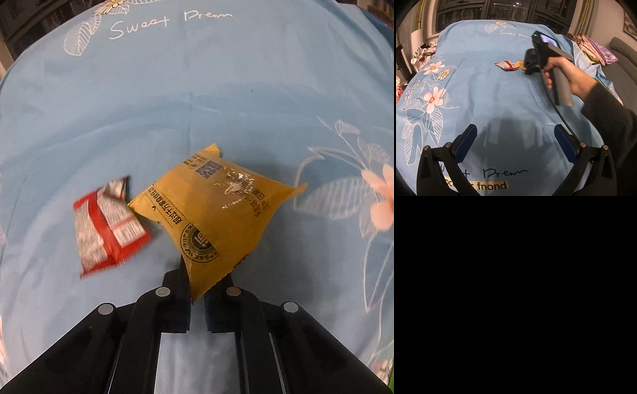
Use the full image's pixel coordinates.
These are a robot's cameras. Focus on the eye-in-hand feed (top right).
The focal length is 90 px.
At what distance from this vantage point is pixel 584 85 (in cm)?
13.5

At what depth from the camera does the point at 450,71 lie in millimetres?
250

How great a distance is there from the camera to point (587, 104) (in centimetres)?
12.5

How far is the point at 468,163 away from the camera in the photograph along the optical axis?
0.102 metres

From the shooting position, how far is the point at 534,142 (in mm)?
151

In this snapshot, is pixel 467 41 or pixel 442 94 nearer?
pixel 442 94

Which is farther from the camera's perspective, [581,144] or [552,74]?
[552,74]

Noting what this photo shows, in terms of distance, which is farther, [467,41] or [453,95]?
[467,41]

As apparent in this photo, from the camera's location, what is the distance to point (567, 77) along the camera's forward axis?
16.3 cm

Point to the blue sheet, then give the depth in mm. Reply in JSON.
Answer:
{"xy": [489, 90], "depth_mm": 226}

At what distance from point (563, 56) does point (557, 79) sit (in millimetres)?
53

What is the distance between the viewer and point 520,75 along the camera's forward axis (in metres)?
0.304

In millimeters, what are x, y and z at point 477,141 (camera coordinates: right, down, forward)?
(-65, 71, 134)

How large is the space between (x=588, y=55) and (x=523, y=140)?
2.701 feet

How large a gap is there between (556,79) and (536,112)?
0.274 ft

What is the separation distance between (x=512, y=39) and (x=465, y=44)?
267 millimetres

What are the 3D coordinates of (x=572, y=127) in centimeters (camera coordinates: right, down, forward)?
(13.5, 6.9, 18.5)

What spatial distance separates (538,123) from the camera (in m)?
0.183
